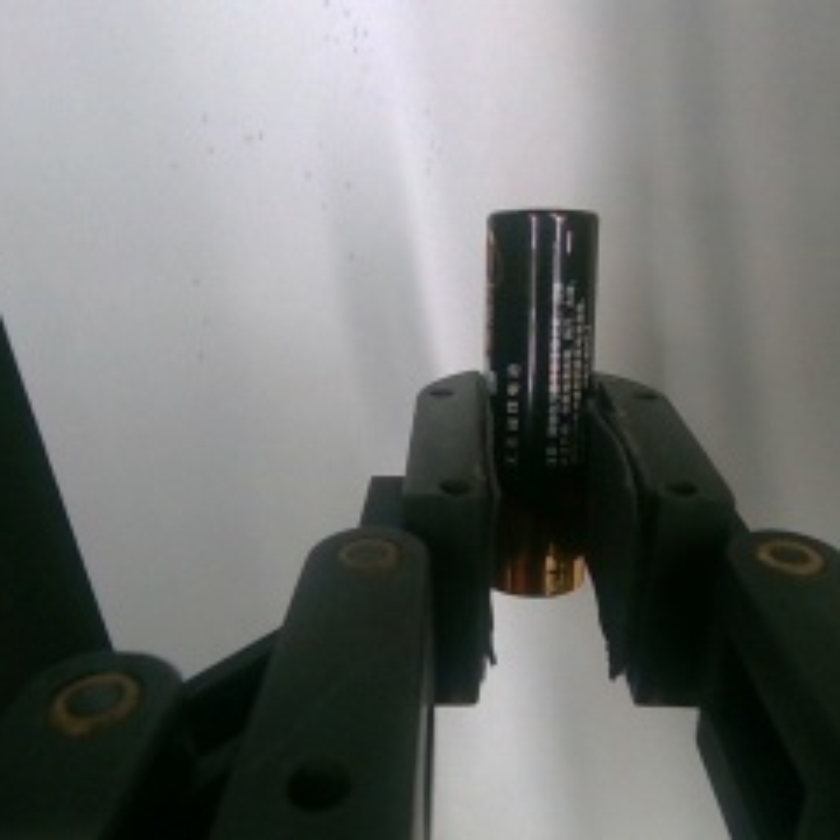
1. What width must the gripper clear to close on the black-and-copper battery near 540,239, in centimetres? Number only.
1.3
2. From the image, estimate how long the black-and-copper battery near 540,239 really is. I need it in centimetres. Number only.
5.3
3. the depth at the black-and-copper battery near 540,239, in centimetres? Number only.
9.7
